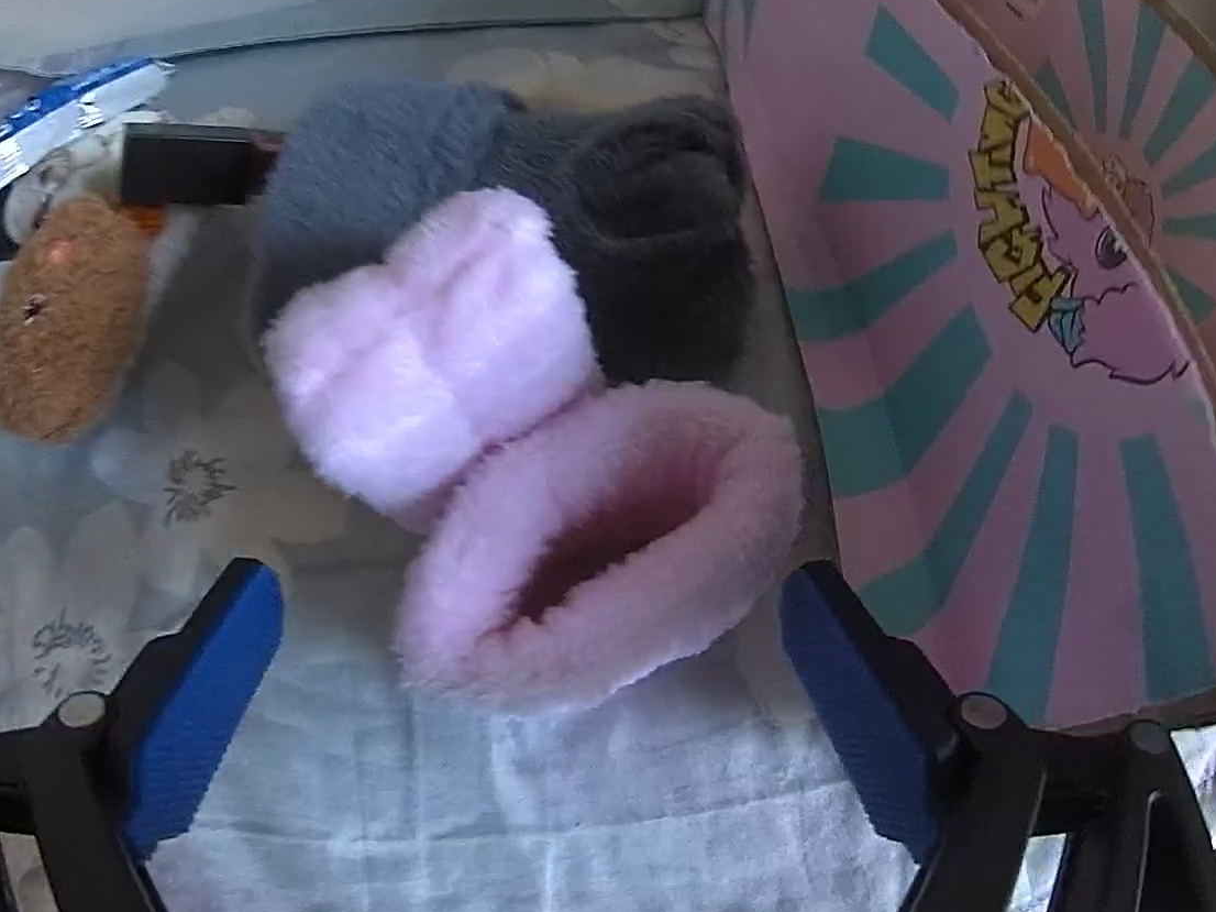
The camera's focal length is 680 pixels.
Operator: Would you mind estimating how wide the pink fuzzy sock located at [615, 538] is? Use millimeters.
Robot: 43 mm
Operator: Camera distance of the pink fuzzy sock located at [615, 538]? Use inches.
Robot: 4.4 in
